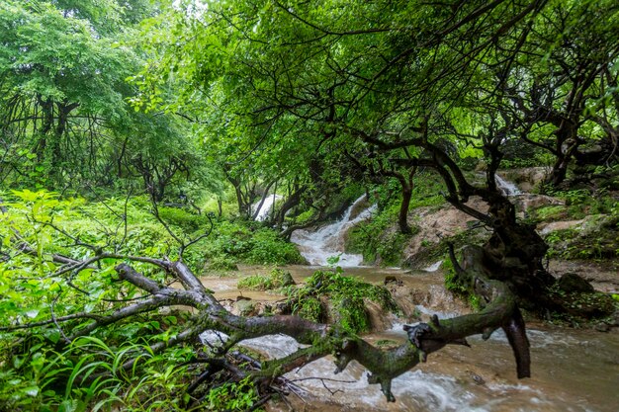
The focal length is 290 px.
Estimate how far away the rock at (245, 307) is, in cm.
416.4
